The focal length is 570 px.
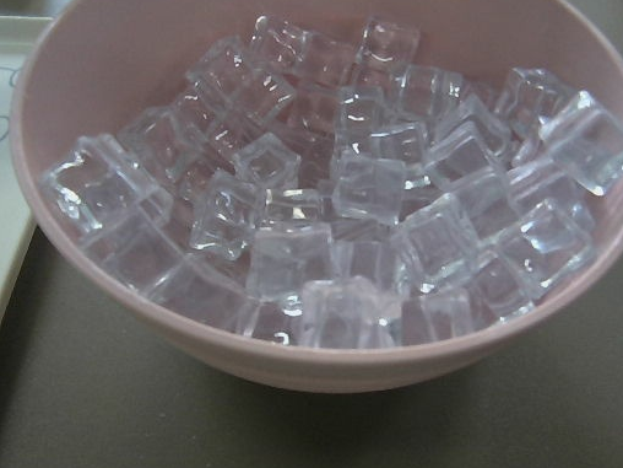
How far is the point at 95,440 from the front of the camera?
0.210 metres

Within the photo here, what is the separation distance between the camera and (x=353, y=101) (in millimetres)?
251

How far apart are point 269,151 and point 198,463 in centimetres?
12.3

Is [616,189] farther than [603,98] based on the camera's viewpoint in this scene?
No

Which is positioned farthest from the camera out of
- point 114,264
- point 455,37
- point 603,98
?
point 455,37

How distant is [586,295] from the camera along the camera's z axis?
25.1cm

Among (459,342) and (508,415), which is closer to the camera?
(459,342)

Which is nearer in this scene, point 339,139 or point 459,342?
point 459,342

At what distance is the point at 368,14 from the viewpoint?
0.262 metres

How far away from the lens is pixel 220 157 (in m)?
0.243

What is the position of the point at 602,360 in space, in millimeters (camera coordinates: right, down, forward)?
(121, 53, 232)

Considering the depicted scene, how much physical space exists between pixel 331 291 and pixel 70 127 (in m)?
0.108

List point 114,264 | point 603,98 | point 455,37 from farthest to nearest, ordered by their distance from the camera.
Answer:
point 455,37 > point 603,98 > point 114,264

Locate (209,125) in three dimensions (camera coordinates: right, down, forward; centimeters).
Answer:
(-4.3, -4.6, 24.5)

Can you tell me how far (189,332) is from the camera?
0.133 m

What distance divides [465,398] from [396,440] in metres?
0.033

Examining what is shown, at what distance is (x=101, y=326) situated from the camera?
0.237 m

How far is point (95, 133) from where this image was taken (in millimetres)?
209

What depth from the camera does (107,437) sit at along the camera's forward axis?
21.0cm

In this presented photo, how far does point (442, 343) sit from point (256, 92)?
6.30 inches

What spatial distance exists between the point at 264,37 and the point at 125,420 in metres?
0.170

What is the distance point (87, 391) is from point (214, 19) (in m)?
0.160

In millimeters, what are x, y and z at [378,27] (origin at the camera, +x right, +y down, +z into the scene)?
(30, -94, 260)
